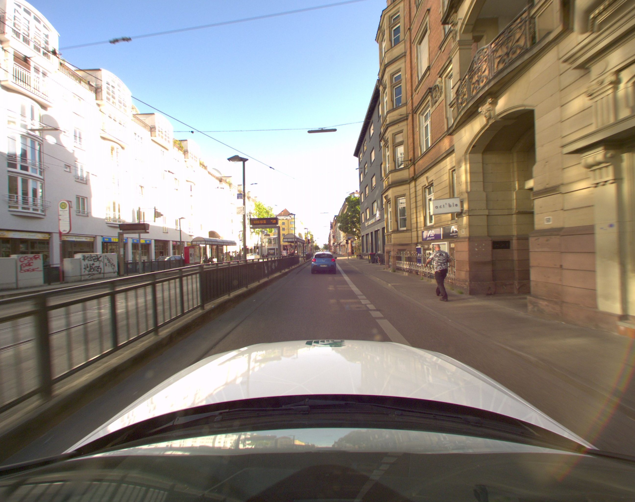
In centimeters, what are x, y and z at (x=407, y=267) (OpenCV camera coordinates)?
(473, 99, 1309)

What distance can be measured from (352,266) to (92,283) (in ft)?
57.8

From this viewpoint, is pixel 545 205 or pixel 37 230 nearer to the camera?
pixel 545 205

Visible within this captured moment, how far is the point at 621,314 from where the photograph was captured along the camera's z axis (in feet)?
12.4

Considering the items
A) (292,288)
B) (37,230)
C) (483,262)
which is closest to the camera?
(483,262)

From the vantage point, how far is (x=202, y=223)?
1554 inches

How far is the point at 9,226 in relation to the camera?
15120mm

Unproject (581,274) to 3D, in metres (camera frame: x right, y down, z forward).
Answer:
(4.68, 0.44, 4.27)

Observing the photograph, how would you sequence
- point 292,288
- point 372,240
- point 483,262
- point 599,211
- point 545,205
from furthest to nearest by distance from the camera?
point 372,240 → point 292,288 → point 483,262 → point 545,205 → point 599,211

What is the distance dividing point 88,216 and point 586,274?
96.6 feet

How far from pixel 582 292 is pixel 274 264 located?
10.7 m

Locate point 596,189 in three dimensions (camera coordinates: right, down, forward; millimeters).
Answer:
(4572, -989, 3955)

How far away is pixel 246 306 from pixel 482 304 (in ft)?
21.6

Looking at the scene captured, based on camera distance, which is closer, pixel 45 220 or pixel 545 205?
pixel 545 205

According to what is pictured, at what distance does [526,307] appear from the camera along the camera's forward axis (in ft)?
17.7

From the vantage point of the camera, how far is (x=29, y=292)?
8.71 meters

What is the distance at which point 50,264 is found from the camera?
11.1 meters

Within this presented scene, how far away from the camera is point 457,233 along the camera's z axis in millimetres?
8245

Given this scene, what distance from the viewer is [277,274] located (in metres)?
12.3

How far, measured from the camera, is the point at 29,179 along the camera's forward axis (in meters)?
16.0

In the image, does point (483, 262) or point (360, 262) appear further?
point (360, 262)

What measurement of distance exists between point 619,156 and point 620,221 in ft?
3.31

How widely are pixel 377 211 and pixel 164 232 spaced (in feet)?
85.9
